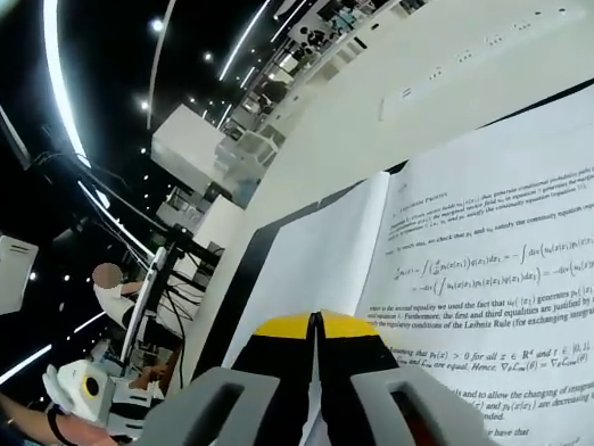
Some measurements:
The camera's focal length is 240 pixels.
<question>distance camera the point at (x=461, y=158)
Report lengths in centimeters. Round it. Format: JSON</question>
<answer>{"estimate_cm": 12}</answer>
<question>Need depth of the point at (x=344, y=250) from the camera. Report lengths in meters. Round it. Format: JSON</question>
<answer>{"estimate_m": 0.19}</answer>
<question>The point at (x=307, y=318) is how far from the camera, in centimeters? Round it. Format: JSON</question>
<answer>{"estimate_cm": 10}</answer>
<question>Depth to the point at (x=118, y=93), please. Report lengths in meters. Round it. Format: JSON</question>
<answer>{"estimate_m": 2.41}</answer>
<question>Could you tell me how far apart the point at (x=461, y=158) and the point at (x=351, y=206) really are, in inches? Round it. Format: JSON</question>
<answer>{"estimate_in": 4}</answer>
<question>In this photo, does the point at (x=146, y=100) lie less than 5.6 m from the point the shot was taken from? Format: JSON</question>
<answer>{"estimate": true}</answer>
